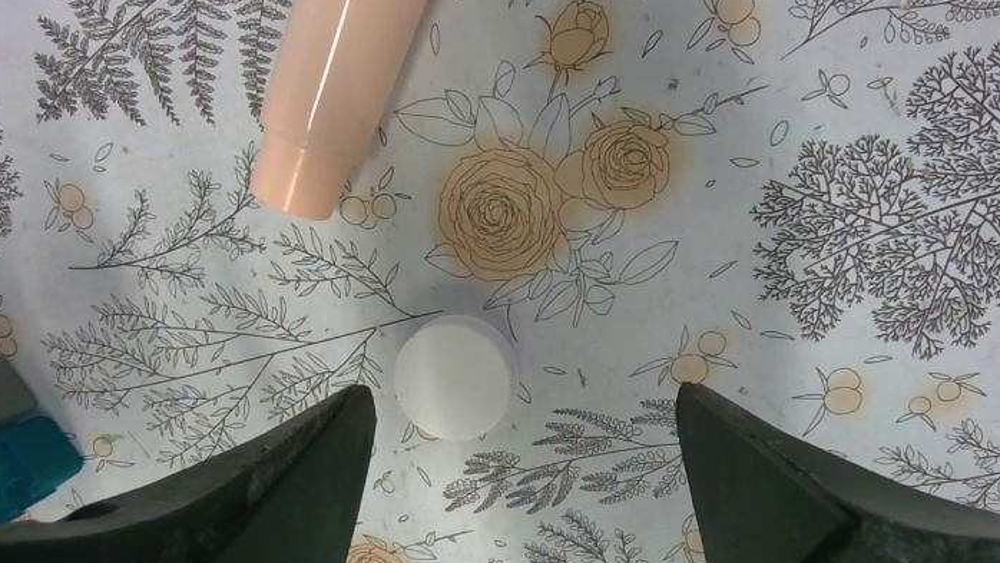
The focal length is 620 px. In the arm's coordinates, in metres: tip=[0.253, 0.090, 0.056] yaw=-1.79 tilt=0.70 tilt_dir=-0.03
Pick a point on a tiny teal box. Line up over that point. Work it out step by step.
Tiny teal box: at (17, 459)
Going straight down, the gripper lands at: (551, 348)
Error right in the picture ≈ -0.187 m
Error up in the picture ≈ -0.042 m
Picture right, in the arm's axes = (cos(yaw), sin(yaw)) = (cos(-1.79), sin(-1.79)) = (-0.217, -0.976)
Picture up, in the arm's axes = (-sin(yaw), cos(yaw)) = (0.976, -0.217)
Move = error right · picture right + error up · picture up = -0.187 · (-0.217, -0.976) + (-0.042) · (0.976, -0.217) = (0.000, 0.192) m
Goal = tip + move = (0.253, 0.090) + (0.000, 0.192) = (0.253, 0.282) m
Distance to move = √(0.000² + 0.192²) = 0.192 m
Lined up already (within 0.02 m)? 0.192 ≥ 0.02, so no
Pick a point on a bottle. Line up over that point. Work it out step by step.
Bottle: at (358, 9)
Going straight down, the gripper lands at: (551, 348)
Error right in the picture ≈ -0.046 m
Error up in the picture ≈ 0.096 m
Picture right, in the arm's axes = (cos(yaw), sin(yaw)) = (cos(-1.79), sin(-1.79)) = (-0.217, -0.976)
Picture up, in the arm's axes = (-sin(yaw), cos(yaw)) = (0.976, -0.217)
Move = error right · picture right + error up · picture up = -0.046 · (-0.217, -0.976) + 0.096 · (0.976, -0.217) = (0.104, 0.024) m
Goal = tip + move = (0.253, 0.090) + (0.104, 0.024) = (0.357, 0.114) m
Distance to move = √(0.104² + 0.024²) = 0.107 m
Lined up already (within 0.02 m)? 0.107 ≥ 0.02, so no
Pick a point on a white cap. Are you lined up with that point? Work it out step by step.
White cap: at (456, 366)
Going straight down, the gripper lands at: (551, 348)
Error right in the picture ≈ -0.029 m
Error up in the picture ≈ -0.003 m
Picture right, in the arm's axes = (cos(yaw), sin(yaw)) = (cos(-1.79), sin(-1.79)) = (-0.217, -0.976)
Picture up, in the arm's axes = (-sin(yaw), cos(yaw)) = (0.976, -0.217)
Move = error right · picture right + error up · picture up = -0.029 · (-0.217, -0.976) + (-0.003) · (0.976, -0.217) = (0.003, 0.029) m
Goal = tip + move = (0.253, 0.090) + (0.003, 0.029) = (0.256, 0.119) m
Distance to move = √(0.003² + 0.029²) = 0.029 m
Lined up (within 0.02 m)? 0.029 ≥ 0.02, so no
